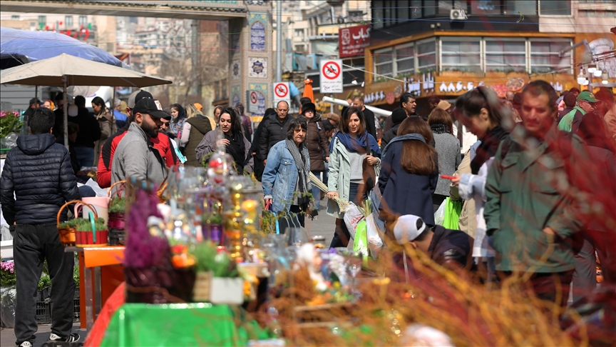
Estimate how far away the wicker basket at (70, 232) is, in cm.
1025.8
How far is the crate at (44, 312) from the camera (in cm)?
1505.5
